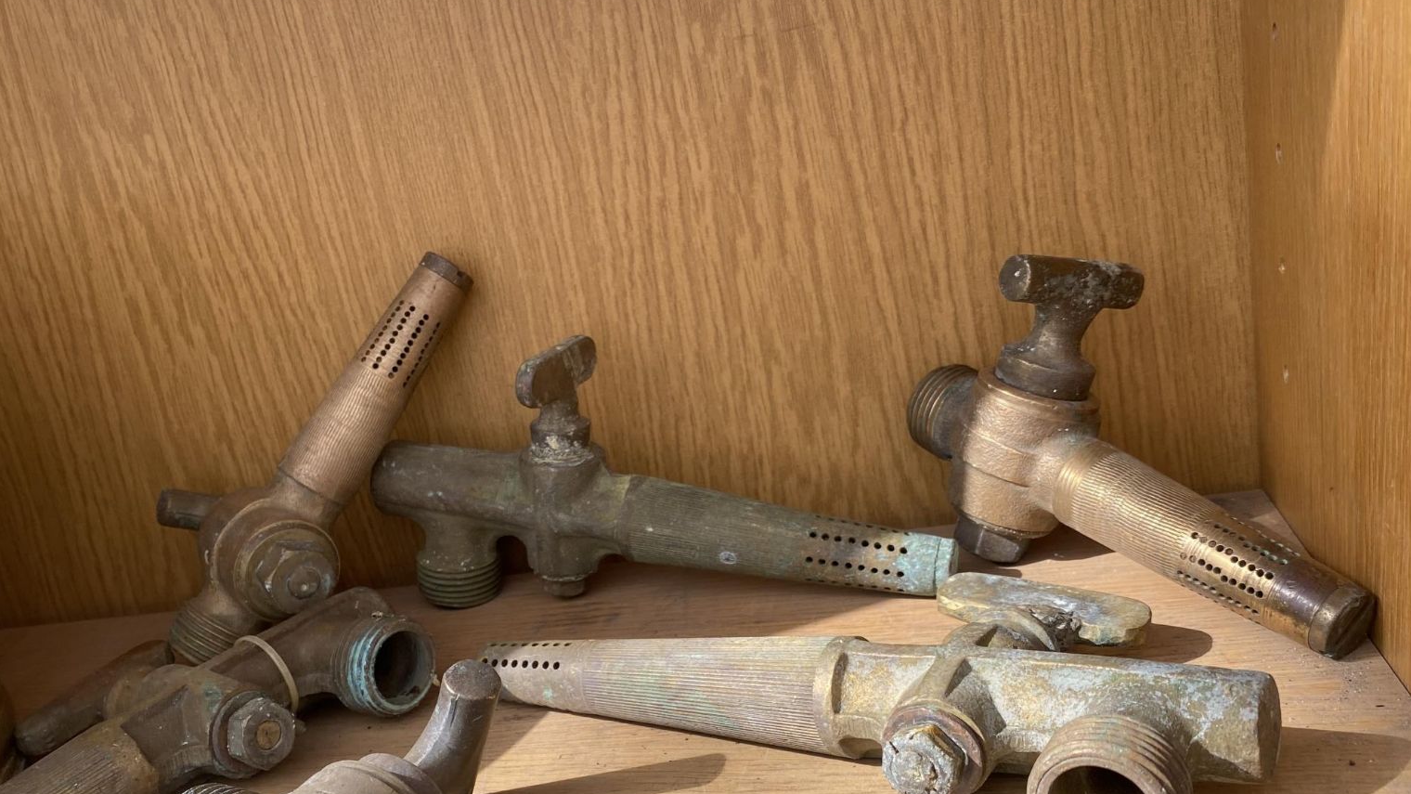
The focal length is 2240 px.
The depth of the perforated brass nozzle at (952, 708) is 65.4cm.
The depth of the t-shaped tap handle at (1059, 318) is 77.3cm.
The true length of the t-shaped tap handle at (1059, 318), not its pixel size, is 4.9cm.
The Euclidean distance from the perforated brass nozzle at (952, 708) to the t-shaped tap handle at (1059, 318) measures 18.0cm.
